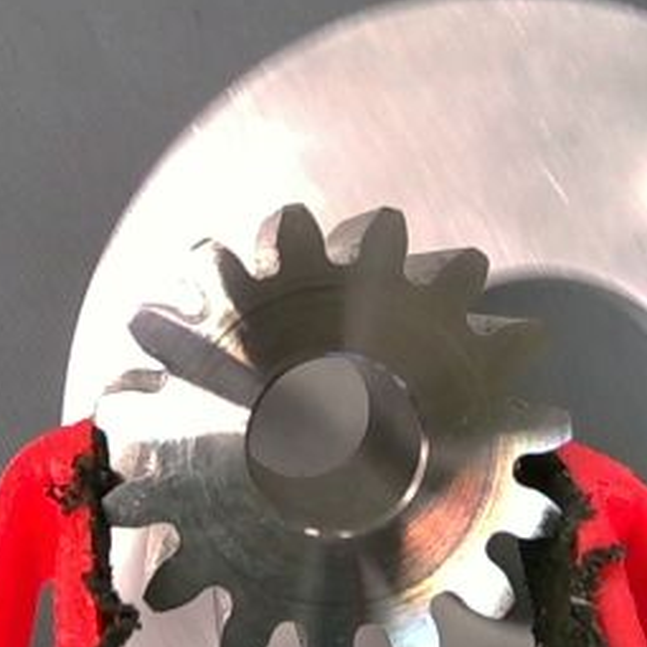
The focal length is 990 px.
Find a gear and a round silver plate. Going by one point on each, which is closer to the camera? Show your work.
Gear: pixel (351, 544), depth: about 8.3 cm
Round silver plate: pixel (539, 130), depth: about 13.9 cm
Compare the depths: 8.3 < 13.9
Answer: gear
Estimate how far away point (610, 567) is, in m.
0.08
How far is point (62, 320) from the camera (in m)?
0.14
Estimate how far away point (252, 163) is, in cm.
13.5
